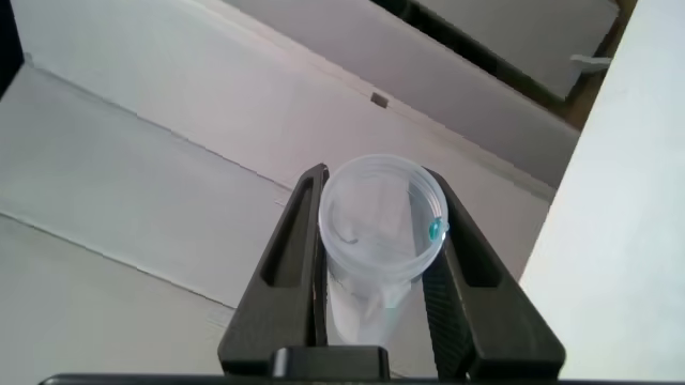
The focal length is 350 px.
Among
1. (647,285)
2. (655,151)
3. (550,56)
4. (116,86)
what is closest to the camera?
(647,285)

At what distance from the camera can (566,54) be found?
1424 millimetres

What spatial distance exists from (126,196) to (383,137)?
80.1 centimetres

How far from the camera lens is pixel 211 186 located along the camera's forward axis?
43.68 inches

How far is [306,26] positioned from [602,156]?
854 millimetres

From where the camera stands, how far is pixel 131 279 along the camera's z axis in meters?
1.04

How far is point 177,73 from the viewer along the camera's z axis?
36.26 inches

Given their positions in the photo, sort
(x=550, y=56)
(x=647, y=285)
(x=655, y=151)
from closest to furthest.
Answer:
(x=647, y=285) → (x=655, y=151) → (x=550, y=56)

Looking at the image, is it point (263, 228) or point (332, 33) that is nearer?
point (332, 33)

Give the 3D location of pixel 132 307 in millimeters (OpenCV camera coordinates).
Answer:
(-613, 350, 1034)

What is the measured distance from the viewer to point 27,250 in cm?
99.3

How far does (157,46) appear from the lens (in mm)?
875

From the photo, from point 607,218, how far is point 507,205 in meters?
0.65

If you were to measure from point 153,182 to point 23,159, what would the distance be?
36.1 cm

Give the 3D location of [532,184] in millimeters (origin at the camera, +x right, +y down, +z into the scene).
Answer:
(529, -18, 926)

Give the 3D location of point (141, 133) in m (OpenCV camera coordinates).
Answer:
(-0.604, -0.181, 1.071)

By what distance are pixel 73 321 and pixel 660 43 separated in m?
1.39

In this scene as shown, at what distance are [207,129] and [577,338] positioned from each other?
99.4cm

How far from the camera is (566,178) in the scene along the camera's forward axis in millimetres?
414

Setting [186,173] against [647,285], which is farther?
[186,173]

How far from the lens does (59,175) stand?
102.4cm

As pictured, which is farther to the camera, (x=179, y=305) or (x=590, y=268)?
(x=179, y=305)

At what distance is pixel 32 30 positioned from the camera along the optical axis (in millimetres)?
924
